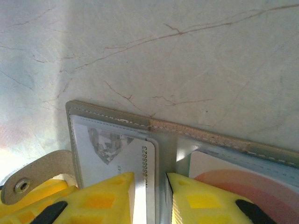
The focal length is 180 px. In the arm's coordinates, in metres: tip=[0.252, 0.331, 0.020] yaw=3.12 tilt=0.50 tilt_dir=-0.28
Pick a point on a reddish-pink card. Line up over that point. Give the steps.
Reddish-pink card: at (243, 186)
Going straight down, the gripper lands at: (154, 176)
Error right in the image ≈ 0.041 m
Error up in the image ≈ 0.009 m, after correcting for the viewing angle (in raw pixels, the point is below the landing spot)
Image right, in the arm's axes = (cos(yaw), sin(yaw)) = (cos(3.12), sin(3.12)) = (-1.000, 0.022)
Image up, in the arm's axes = (-sin(yaw), cos(yaw)) = (-0.022, -1.000)
Move = error right × image right + error up × image up = 0.041 × (-1.000, 0.022) + 0.009 × (-0.022, -1.000) = (-0.041, -0.008) m
Goal = tip + move = (0.252, 0.331) + (-0.041, -0.008) = (0.211, 0.323) m
Distance to move = √((-0.041)² + (-0.008)²) = 0.042 m
Lined up to begin with (within 0.02 m)? 0.042 ≥ 0.02, so no
